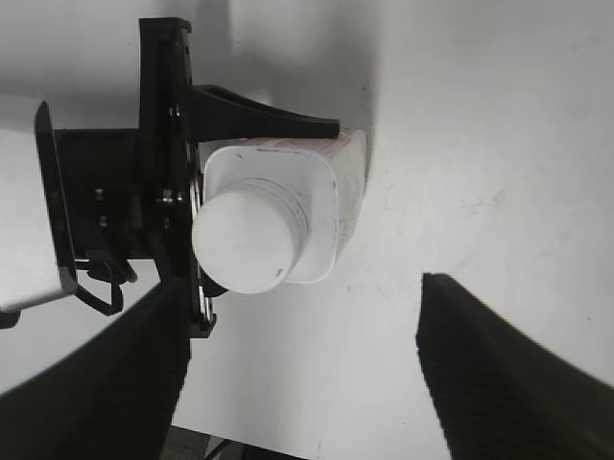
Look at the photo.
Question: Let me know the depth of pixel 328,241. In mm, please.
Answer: 184

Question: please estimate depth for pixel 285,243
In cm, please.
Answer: 16.0

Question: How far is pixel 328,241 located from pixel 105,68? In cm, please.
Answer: 19.7

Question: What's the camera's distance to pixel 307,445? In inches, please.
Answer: 13.6

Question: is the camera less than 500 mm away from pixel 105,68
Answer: yes

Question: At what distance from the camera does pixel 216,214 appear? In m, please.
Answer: 0.163

